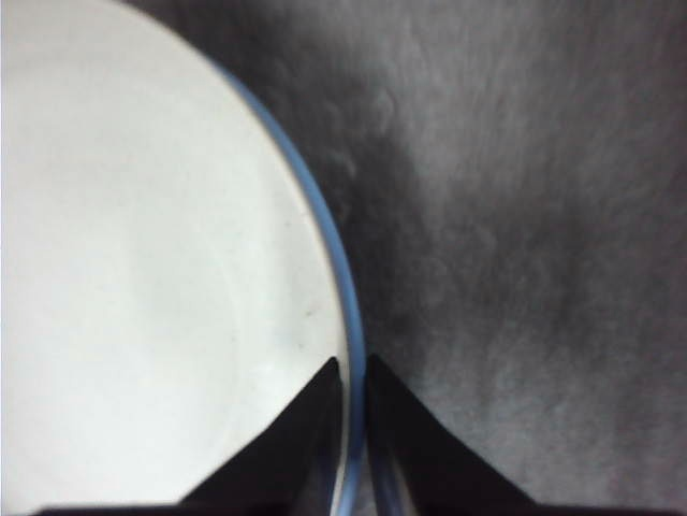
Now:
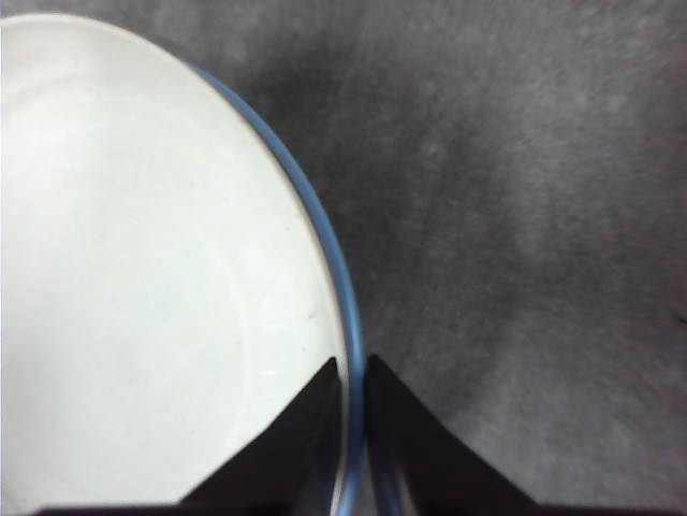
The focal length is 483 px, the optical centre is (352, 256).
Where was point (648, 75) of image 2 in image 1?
out of view
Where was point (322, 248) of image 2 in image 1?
moved
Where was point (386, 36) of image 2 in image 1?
out of view
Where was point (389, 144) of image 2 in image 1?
out of view
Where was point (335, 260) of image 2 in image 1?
moved
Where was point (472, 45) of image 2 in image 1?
out of view
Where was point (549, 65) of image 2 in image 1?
out of view
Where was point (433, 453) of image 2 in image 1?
on the gripper
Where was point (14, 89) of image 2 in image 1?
out of view
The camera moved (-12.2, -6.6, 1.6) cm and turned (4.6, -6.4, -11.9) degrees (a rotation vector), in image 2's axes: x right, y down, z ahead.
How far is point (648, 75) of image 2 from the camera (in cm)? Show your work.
In image 1: out of view, so can't triangulate
Estimated depth ≈ 17.9 cm
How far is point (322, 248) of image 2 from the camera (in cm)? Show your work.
In image 1: it moved, so can't triangulate
Estimated depth ≈ 12.1 cm
